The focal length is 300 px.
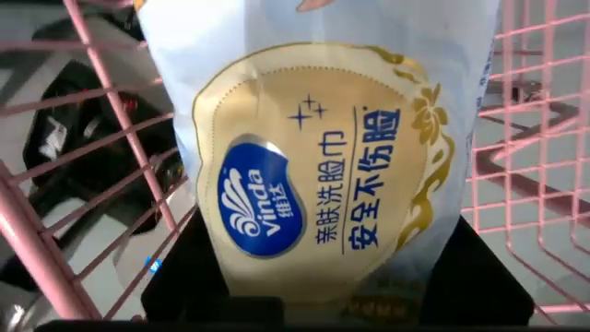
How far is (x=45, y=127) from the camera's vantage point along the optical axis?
0.695 meters

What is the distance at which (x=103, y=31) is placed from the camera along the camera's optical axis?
1.832 feet

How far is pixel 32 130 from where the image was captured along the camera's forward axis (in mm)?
677

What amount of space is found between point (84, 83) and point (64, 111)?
9.4 cm

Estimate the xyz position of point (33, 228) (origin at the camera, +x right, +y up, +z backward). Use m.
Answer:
(-0.084, -0.020, -0.099)

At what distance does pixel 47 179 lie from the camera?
691mm

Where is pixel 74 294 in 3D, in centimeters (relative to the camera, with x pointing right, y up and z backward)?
(-7.7, -4.5, -10.8)

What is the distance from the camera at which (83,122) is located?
0.682 metres

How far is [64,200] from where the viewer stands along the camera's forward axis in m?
0.710

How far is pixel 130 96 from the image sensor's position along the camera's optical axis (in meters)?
0.629

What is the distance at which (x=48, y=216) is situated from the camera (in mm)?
714

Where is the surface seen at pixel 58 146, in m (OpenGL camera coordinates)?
(-0.546, 0.049, -0.715)

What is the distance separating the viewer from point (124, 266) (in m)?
0.818
